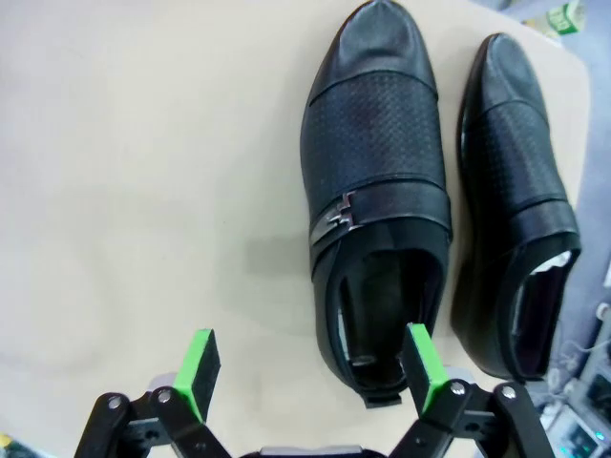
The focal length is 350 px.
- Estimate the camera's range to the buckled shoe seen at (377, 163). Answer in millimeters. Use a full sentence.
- Seen from the camera, the buckled shoe seen at (377, 163) lies at a depth of 189 mm.
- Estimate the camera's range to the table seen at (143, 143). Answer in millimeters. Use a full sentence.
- Seen from the camera, the table seen at (143, 143) lies at a depth of 238 mm.
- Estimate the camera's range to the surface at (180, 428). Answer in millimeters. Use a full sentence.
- Seen from the camera, the surface at (180, 428) lies at a depth of 79 mm.
